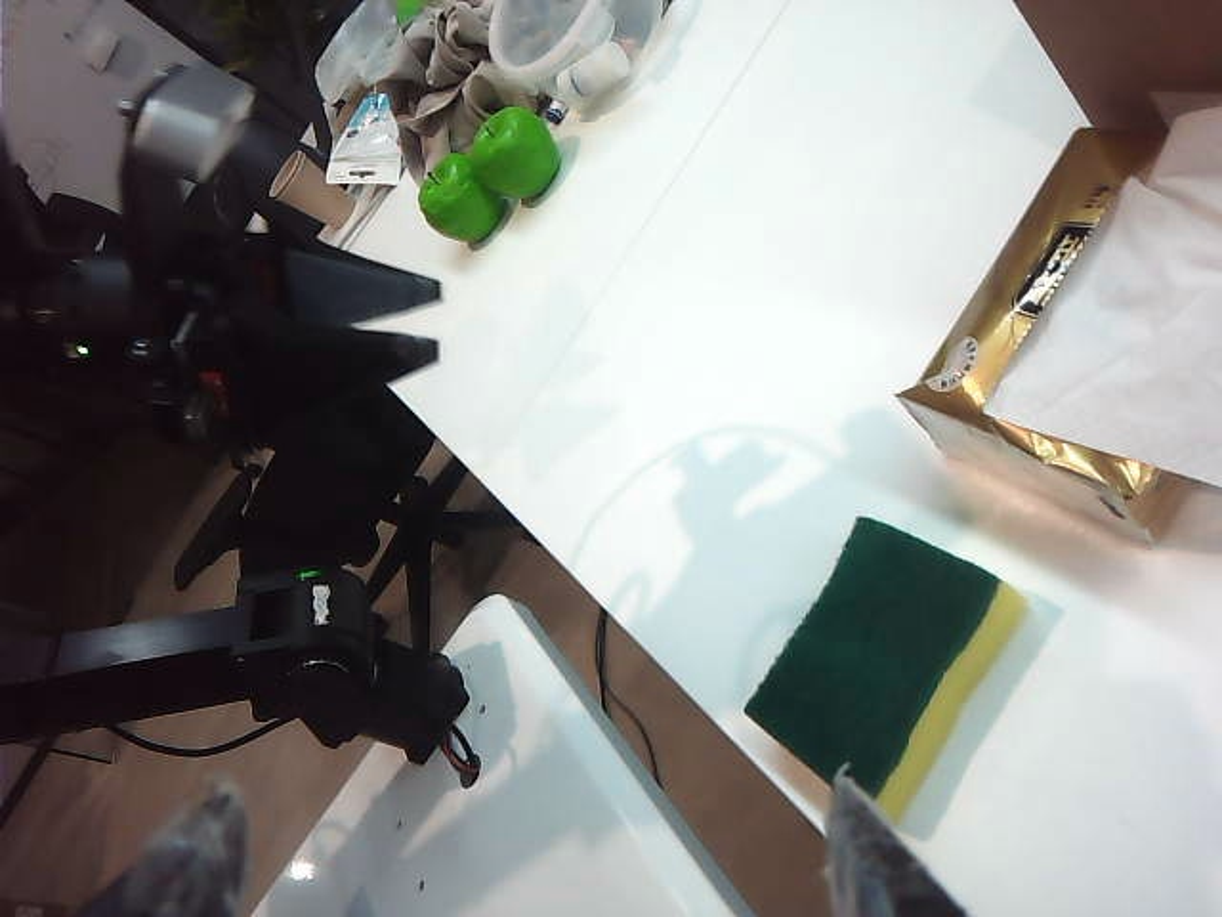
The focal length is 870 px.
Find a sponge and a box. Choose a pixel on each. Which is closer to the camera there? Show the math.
Sponge: at (867, 688), depth: about 34.3 cm
Box: at (1121, 491), depth: about 28.8 cm
Depths: 28.8 < 34.3
Answer: box
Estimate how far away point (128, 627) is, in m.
0.488
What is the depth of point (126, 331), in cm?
33.7
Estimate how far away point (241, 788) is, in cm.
242.8
